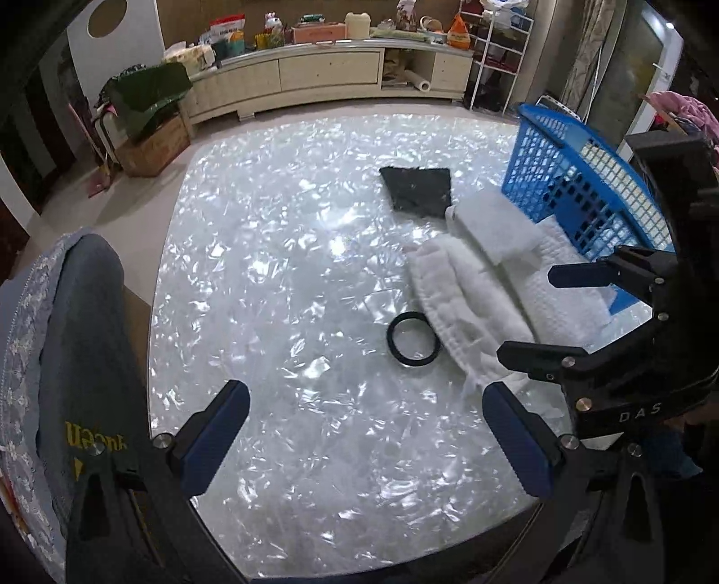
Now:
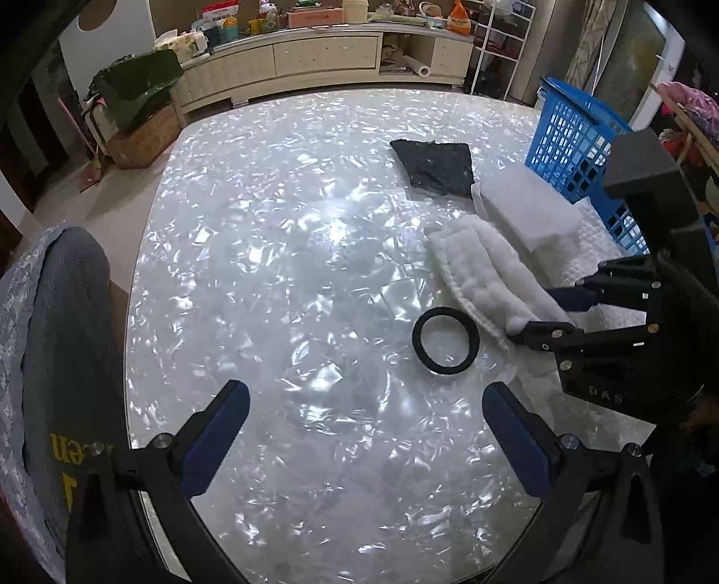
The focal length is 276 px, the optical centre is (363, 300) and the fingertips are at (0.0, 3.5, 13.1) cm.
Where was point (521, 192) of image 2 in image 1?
[489, 215]
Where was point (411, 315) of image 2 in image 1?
[388, 319]
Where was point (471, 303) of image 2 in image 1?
[435, 312]
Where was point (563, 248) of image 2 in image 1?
[526, 262]
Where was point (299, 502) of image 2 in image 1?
[291, 469]
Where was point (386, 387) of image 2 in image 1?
[365, 376]
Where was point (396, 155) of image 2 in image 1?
[383, 181]
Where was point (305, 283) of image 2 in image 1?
[303, 292]
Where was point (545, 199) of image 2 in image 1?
[510, 220]
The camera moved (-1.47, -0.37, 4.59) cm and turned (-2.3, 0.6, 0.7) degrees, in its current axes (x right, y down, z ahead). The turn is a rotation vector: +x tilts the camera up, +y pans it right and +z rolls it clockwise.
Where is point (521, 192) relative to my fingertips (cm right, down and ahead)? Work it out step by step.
Same point in image 1: (489, 215)
Lens distortion: too large to triangulate
Estimated depth ≈ 20.6 cm
Right of the camera ≈ 14.3 cm
Down from the camera ≈ -9.7 cm
Offset = (right, down, depth) − fingertips = (14.3, -9.7, 20.6) − (0.0, 3.5, 13.1) = (14.3, -13.2, 7.5) cm
Between the fingers? no
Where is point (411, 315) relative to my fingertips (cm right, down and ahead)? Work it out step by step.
Same point in image 1: (388, 319)
Lens distortion: small
With the camera's turn undone = (388, 319) rotated by (2.3, -0.6, -0.7) degrees = (385, 308)
Shift in x = 385 − 411 = -26 px
Pixels from centre = 385 − 363 = 22 px
Depth = (focal length × move right − pixels from centre × move ahead) / shift = (276 × (-1.47) − 22 × 4.59) / (-26) = (-405.72 − 100.98) / (-26) = -506.7 / (-26) = 19.5 cm
Right of the camera = (x − centre x) × depth / focal length = (411 − 363) × 19.5 / 276 = 3.4 cm
Down from the camera = (y − centre y) × depth / focal length = (315 − 300) × 19.5 / 276 = 1.1 cm
Offset = (right, down, depth) − fingertips = (3.4, 1.1, 19.5) − (0.0, 3.5, 13.1) = (3.4, -2.4, 6.4) cm
Between the fingers? no
